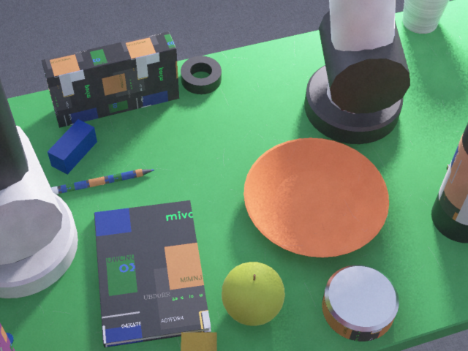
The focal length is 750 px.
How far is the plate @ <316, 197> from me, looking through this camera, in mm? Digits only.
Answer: 973
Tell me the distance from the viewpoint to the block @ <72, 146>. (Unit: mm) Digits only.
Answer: 981
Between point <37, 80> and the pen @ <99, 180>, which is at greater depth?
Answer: point <37, 80>
